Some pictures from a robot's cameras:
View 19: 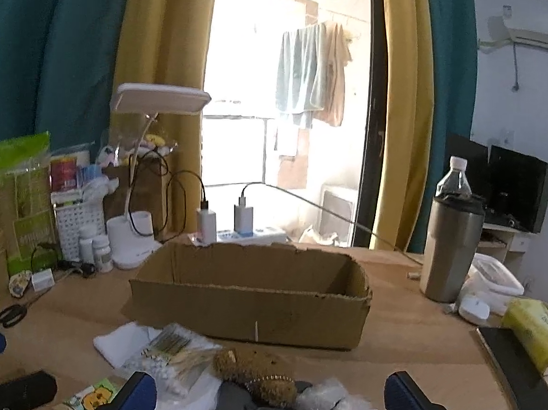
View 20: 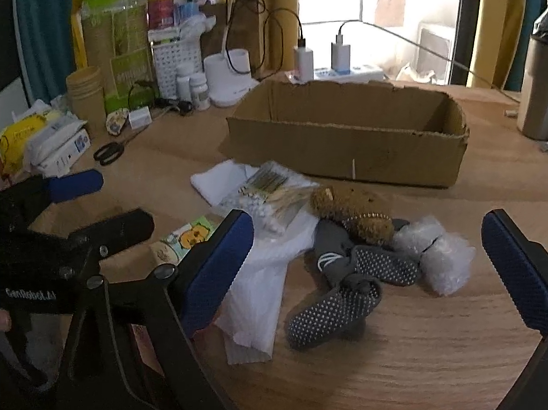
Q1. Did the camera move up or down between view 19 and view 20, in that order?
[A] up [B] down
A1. [B] down

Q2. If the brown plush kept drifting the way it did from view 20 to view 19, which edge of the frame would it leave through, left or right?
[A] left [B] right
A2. [A] left

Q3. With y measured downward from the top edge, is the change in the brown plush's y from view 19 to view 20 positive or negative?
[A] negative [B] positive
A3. [A] negative

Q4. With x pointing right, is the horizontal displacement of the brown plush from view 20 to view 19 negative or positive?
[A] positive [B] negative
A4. [B] negative

